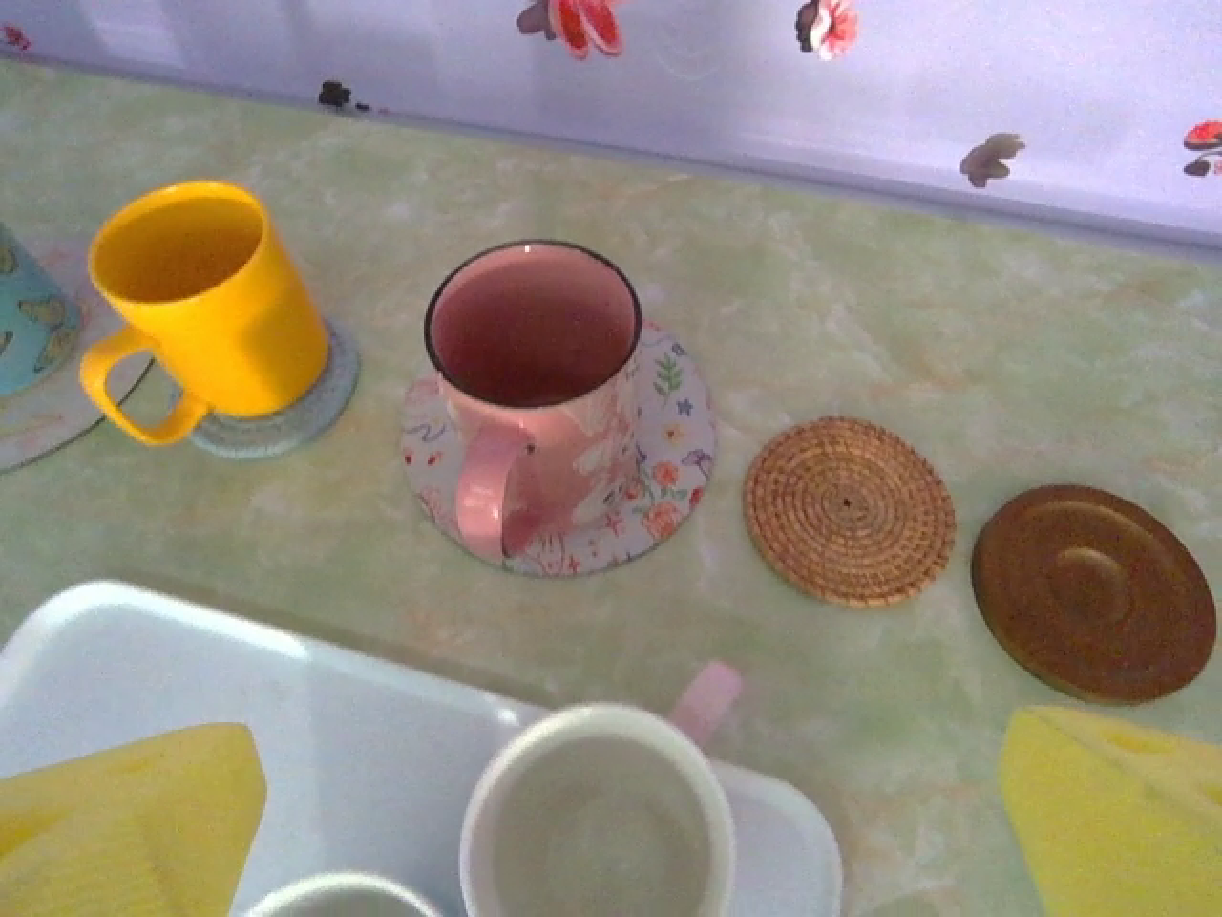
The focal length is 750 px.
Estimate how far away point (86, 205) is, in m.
0.50
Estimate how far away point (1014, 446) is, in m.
0.41
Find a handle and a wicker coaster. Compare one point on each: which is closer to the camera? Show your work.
Handle: pixel (499, 447), depth ≈ 27.6 cm
Wicker coaster: pixel (850, 514), depth ≈ 38.1 cm
Depths: 27.6 < 38.1
Closer to the camera: handle
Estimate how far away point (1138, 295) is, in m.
0.46
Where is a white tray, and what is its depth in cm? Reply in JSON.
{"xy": [375, 749], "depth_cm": 32.5}
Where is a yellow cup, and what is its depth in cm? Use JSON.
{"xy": [188, 262], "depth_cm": 37.4}
